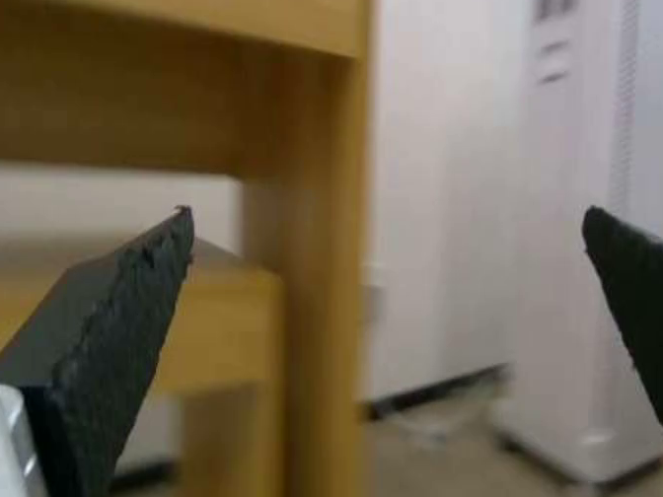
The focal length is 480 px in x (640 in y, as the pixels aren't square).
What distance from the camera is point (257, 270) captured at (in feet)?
1.952

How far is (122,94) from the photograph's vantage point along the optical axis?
28.33 inches

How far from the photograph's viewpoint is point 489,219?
1.834 metres

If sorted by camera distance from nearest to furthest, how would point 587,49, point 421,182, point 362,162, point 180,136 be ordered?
point 362,162, point 180,136, point 587,49, point 421,182

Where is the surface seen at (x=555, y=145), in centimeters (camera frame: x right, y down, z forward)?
(55.6, -19.2, 116.1)

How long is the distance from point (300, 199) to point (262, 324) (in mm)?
147

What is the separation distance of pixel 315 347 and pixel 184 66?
398 millimetres

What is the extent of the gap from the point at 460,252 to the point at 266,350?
4.301 feet

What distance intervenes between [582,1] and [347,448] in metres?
0.942

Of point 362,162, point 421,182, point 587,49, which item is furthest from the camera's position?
point 421,182

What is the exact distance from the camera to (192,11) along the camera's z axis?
45.2cm

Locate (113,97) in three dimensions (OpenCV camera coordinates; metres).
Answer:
(-0.320, -0.168, 0.714)

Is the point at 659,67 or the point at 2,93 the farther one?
the point at 659,67

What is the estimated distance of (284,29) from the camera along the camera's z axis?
50.5 centimetres

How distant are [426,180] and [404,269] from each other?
0.243 meters

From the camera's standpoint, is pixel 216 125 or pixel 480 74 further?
pixel 480 74

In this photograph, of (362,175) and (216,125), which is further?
(216,125)

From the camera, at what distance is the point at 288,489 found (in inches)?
26.55

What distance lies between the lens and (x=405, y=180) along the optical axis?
158.6 cm

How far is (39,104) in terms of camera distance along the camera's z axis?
0.667 metres

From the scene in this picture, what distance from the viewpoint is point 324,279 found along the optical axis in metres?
0.616

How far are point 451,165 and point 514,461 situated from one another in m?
0.763

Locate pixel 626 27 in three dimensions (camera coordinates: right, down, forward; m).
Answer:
(0.640, -0.361, 1.001)
